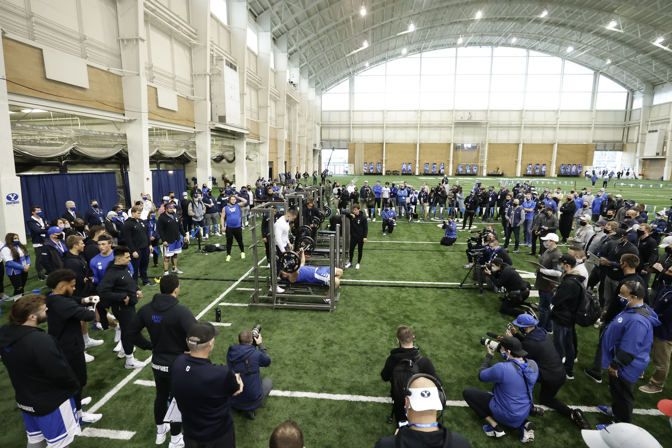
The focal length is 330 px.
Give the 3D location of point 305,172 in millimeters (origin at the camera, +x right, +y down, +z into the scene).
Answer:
(-3848, -6507, 41967)

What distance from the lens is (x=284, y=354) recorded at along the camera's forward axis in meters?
5.75

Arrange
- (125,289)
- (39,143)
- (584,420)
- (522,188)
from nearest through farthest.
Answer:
(584,420) < (125,289) < (39,143) < (522,188)

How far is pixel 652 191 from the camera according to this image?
98.2 feet

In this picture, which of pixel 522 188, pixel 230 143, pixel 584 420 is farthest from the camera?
pixel 230 143

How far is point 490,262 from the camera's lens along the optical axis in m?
7.27

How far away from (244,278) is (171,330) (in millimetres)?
5927

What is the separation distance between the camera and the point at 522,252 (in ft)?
39.7

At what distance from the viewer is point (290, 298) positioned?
8.13 metres

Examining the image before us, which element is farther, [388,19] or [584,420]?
[388,19]

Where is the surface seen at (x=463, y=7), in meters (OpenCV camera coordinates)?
(13.30, -22.51, 34.70)

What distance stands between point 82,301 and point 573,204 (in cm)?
1393

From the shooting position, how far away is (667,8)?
29383 millimetres

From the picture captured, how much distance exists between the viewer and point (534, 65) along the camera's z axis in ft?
149

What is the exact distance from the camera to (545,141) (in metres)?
48.6

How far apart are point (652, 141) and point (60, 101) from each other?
62.3 m

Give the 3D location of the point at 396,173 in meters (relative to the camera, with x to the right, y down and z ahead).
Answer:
(9.38, -7.75, 51.05)

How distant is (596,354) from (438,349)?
7.93 ft

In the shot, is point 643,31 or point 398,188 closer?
point 398,188

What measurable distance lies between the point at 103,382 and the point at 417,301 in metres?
6.22

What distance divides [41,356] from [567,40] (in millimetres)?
54533

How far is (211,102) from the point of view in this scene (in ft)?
65.5

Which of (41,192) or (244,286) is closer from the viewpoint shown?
(244,286)
